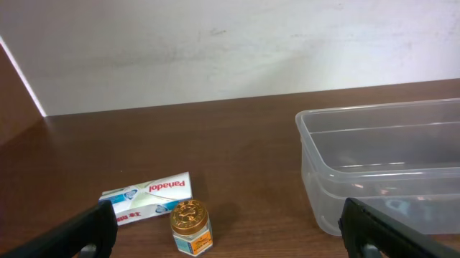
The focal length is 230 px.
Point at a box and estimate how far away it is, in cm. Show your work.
Pixel: (142, 201)
Opposite edges: (143, 183), (151, 216)
Size in pixels = √((151 − 143)² + (216 − 183)²) = 34 px
Physical size ≈ 4.5 cm
Depth = focal length × physical size / size in pixels = 230 × 4.5 / 34 = 30.4 cm
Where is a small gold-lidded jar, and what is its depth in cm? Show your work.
Pixel: (190, 225)
Opposite edges: (172, 232), (210, 224)
Size in pixels = √((210 − 172)² + (232 − 224)²) = 39 px
Physical size ≈ 4.0 cm
Depth = focal length × physical size / size in pixels = 230 × 4.0 / 39 = 23.6 cm
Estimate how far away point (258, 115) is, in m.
0.530
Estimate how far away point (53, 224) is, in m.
0.317
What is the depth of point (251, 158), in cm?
39.8
